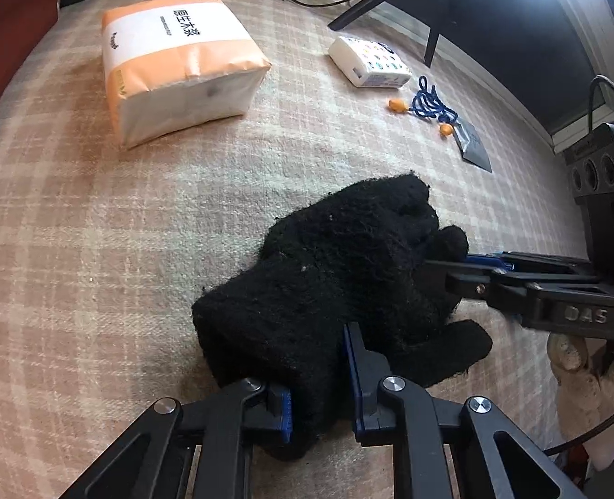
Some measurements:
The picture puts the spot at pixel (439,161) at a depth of 9.4 in.
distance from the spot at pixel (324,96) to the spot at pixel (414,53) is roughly 10.5 in
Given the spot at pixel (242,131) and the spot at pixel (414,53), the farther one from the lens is the spot at pixel (414,53).
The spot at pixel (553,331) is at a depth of 2.9 in.
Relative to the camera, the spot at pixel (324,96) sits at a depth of 7.8 in.
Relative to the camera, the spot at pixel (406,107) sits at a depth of 9.2 in.
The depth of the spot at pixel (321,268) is 4.8 in.
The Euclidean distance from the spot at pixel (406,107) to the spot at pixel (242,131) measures 6.5 in.
